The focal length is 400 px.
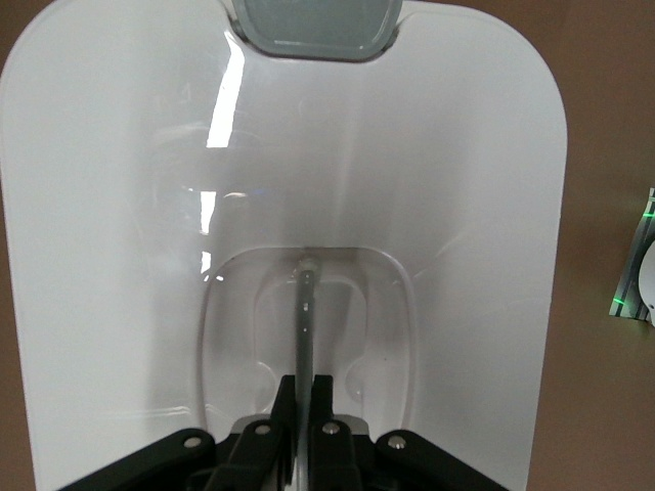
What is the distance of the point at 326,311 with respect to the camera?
0.196 metres

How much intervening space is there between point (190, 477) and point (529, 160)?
0.190 m

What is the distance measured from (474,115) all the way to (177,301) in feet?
0.550

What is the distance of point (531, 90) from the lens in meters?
0.182

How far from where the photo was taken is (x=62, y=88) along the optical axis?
6.28 inches

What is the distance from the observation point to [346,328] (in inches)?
7.89

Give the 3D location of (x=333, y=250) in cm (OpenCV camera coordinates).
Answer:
(0.1, 0.0, 20.2)

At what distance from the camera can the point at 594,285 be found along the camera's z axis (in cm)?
49.7

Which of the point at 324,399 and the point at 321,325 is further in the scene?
the point at 321,325

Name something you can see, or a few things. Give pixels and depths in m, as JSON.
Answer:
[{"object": "lid", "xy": [124, 205], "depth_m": 0.180}]

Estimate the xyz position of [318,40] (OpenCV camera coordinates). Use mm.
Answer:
(-5, -91, 172)

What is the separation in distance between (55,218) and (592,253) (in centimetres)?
54.6

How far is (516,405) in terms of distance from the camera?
223mm

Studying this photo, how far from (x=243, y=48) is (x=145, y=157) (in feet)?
0.212

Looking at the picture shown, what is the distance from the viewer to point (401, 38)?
17.4 centimetres

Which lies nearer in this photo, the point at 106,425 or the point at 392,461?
the point at 392,461

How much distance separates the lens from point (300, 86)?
17.6cm

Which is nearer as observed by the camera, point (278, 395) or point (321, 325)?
point (278, 395)
